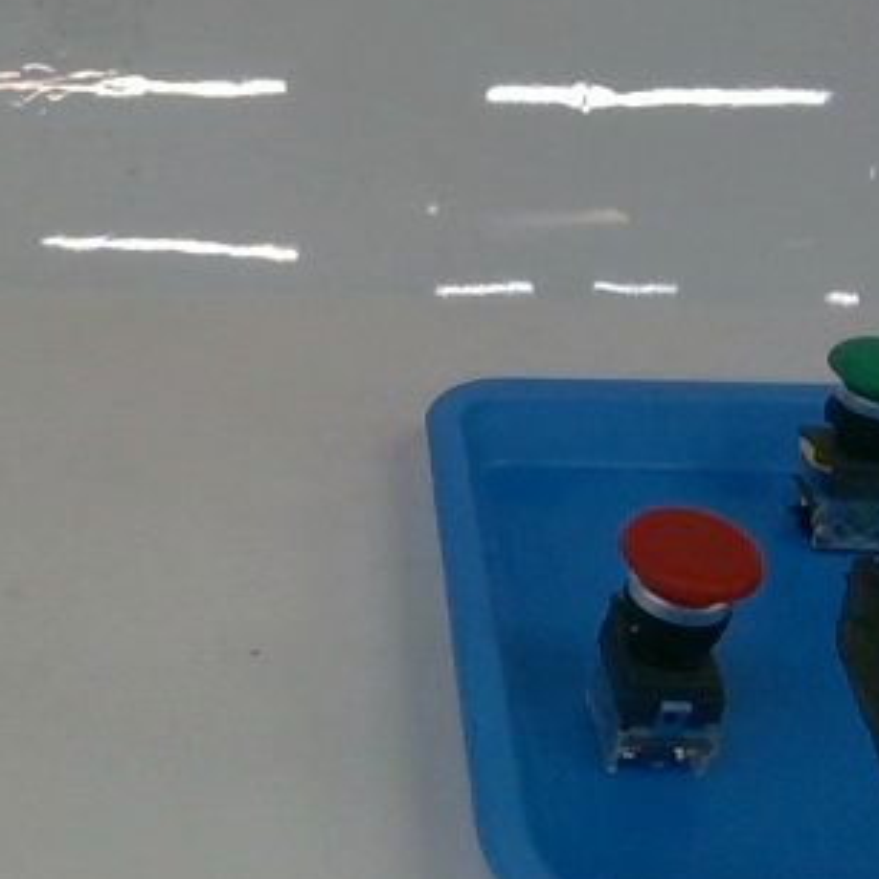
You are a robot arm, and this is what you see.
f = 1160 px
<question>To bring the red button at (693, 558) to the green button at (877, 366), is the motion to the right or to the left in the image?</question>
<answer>right</answer>
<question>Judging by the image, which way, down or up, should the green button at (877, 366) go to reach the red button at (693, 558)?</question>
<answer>down</answer>
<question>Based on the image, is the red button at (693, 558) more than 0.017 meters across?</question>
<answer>yep</answer>
